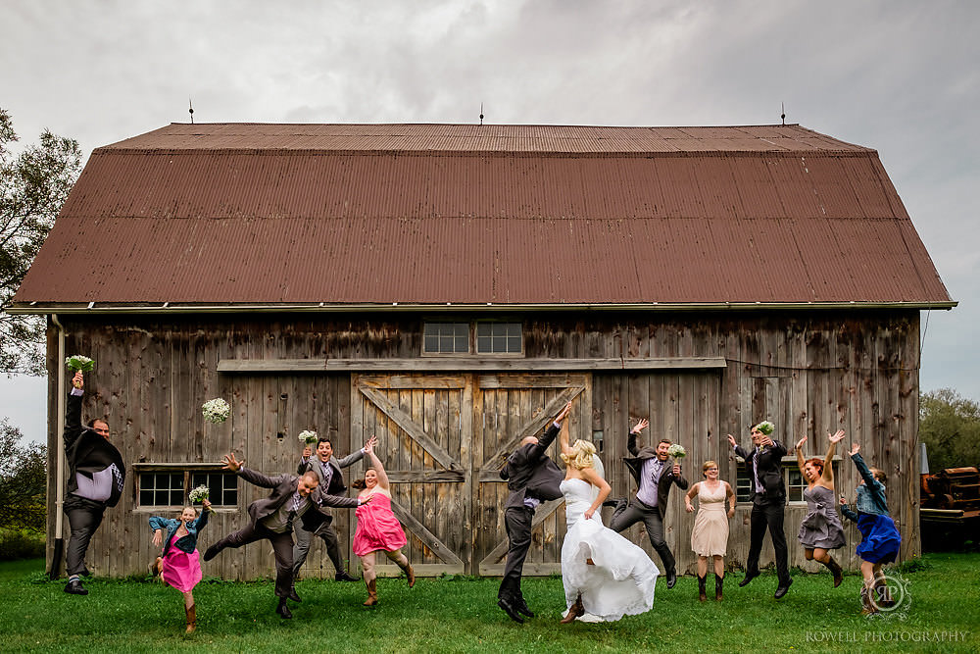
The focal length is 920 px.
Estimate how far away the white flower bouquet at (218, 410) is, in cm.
1024.2
